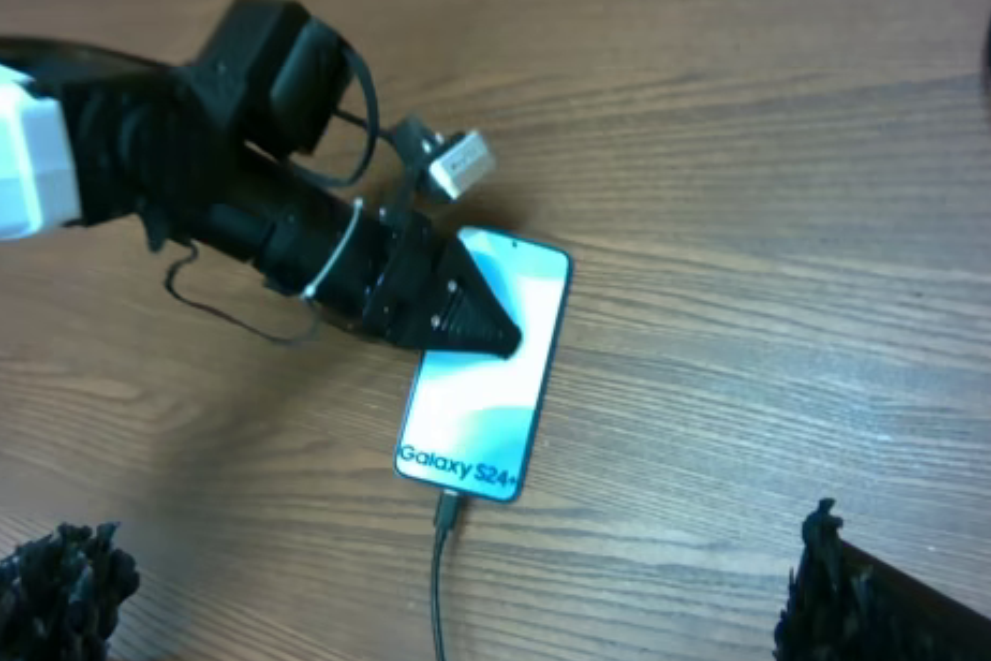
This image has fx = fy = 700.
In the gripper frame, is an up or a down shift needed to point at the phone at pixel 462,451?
You'd move down.
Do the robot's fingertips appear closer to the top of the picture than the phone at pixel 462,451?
No.
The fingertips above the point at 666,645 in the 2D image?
Yes.
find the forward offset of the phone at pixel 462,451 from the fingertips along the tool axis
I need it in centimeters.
I'd say 27.1 cm.
